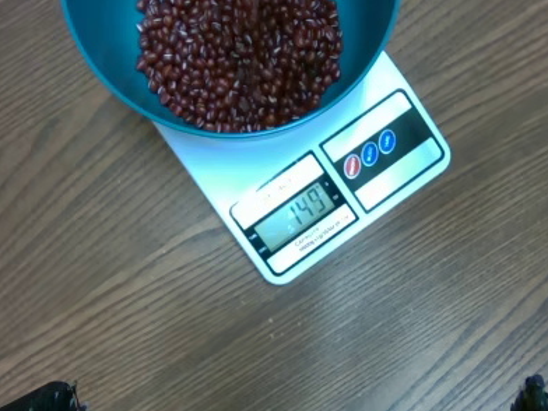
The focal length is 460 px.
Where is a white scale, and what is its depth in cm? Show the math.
Location: (301, 185)
Opposite edges: (215, 210), (403, 77)
Size in the image = sqrt((403 - 215)^2 + (210 - 77)^2) = 230 px
Physical size ≈ 15.4 cm
Distance = focal length * physical size / size in the image = 460 * 15.4 / 230 = 30.8 cm
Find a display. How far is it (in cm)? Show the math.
Location: (301, 213)
Opposite edges: (261, 240), (327, 194)
Size in the image = sqrt((327 - 261)^2 + (240 - 194)^2) = 80 px
Physical size ≈ 5.3 cm
Distance = focal length * physical size / size in the image = 460 * 5.3 / 80 = 30.5 cm
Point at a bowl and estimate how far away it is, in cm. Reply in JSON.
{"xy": [105, 17], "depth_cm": 25.1}
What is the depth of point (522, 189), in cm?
32.3
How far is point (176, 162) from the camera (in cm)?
31.9
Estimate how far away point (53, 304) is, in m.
0.31
